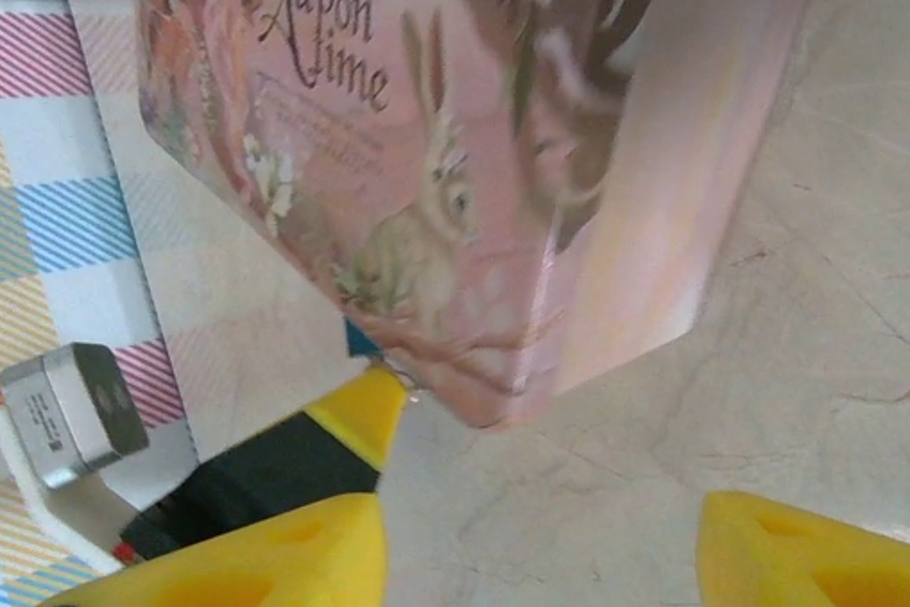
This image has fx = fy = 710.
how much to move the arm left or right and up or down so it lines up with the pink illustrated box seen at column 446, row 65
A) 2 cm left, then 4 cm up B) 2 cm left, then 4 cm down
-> A) 2 cm left, then 4 cm up
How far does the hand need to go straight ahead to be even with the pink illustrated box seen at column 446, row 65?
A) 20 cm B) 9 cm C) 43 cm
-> B) 9 cm
